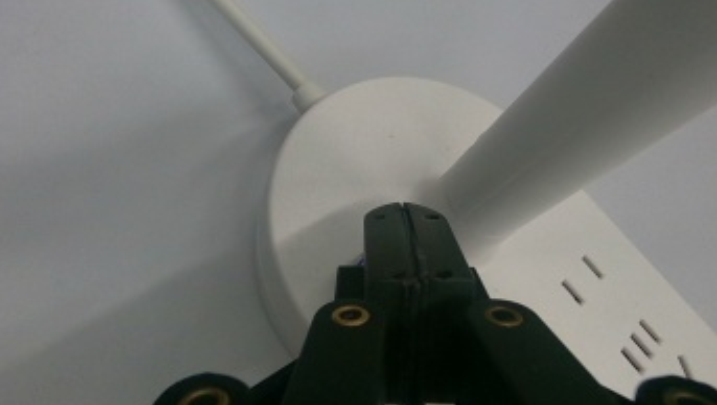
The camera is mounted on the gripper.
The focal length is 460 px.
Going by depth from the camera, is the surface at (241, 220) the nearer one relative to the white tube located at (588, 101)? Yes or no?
No.

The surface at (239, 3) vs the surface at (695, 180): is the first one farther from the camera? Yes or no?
No.

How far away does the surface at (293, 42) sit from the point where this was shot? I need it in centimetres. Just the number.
17.6

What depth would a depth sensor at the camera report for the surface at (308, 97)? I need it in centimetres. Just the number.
14.2

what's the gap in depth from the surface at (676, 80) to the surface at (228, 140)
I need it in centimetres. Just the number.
8.2

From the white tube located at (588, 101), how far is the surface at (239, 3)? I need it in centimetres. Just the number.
14.5

